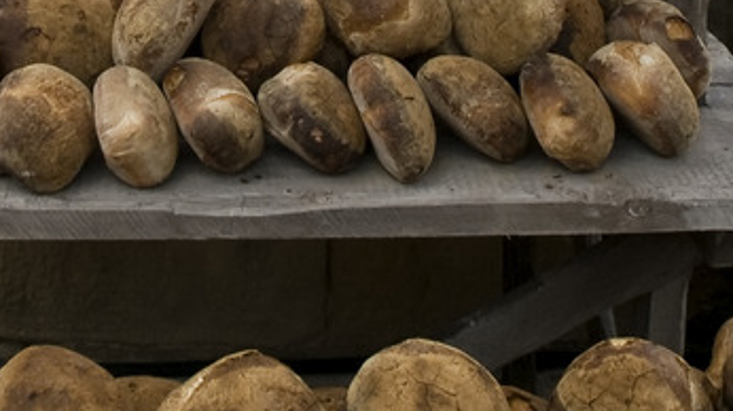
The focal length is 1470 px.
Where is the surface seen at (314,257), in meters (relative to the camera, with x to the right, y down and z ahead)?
(-0.15, 0.15, 4.25)

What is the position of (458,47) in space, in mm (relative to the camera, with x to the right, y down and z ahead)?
(172, -298, 2824)

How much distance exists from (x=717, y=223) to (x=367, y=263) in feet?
5.70

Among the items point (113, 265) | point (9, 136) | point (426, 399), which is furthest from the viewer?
point (113, 265)

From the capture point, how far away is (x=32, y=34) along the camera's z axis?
2687mm

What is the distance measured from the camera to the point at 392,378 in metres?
1.82

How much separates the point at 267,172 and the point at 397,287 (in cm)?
170

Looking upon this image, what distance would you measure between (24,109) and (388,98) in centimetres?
63

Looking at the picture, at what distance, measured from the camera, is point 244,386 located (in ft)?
5.83

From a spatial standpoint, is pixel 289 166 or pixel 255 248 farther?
pixel 255 248

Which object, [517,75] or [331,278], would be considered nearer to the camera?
[517,75]

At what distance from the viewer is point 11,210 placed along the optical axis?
249cm

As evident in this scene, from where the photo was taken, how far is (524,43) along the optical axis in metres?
2.74

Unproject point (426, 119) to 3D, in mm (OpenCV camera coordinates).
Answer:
(105, -151, 2629)

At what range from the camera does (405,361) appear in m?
1.84

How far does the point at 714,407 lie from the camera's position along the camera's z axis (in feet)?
6.38

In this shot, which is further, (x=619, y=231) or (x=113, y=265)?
(x=113, y=265)

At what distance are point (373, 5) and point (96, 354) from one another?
1910 mm

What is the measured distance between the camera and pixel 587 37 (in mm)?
2933

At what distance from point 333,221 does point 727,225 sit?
688mm

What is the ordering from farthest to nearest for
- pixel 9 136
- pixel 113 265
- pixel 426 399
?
pixel 113 265, pixel 9 136, pixel 426 399

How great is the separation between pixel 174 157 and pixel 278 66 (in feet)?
0.89

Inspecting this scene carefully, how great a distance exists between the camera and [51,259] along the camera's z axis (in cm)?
412
